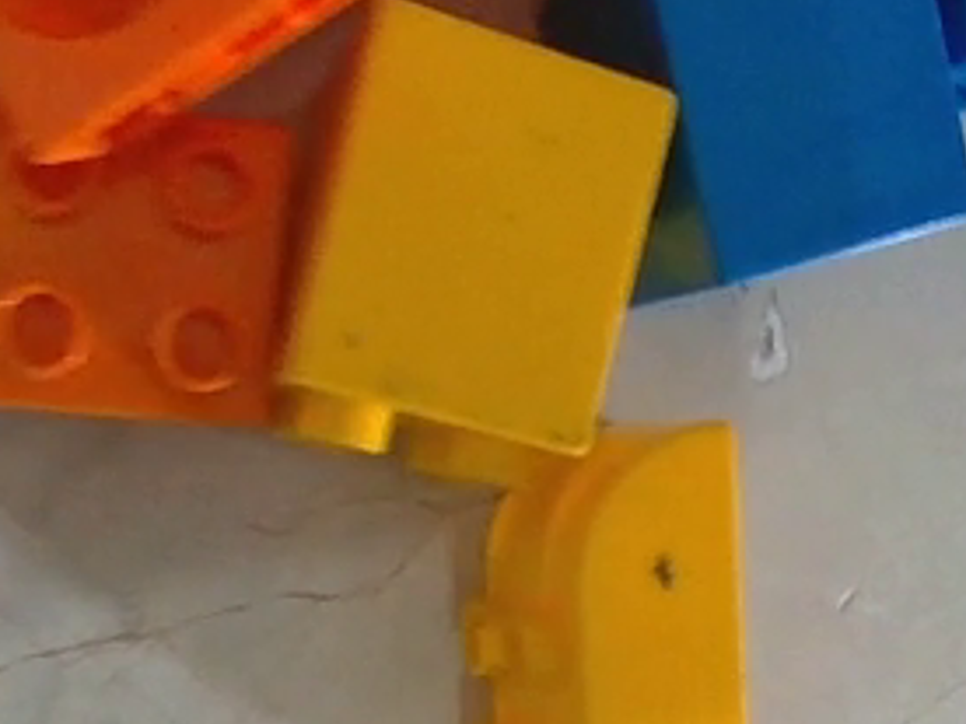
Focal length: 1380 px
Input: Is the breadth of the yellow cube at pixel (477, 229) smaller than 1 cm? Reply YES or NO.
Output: NO
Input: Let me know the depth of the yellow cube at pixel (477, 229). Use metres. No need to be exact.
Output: Its depth is about 0.14 m.
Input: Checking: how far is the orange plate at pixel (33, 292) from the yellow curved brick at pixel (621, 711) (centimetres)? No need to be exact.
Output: Roughly 7 cm in a straight line.
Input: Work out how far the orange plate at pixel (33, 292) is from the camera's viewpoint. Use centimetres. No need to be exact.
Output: Roughly 13 cm from the viewpoint.
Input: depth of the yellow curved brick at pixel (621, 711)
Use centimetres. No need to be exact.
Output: That's 14 cm.
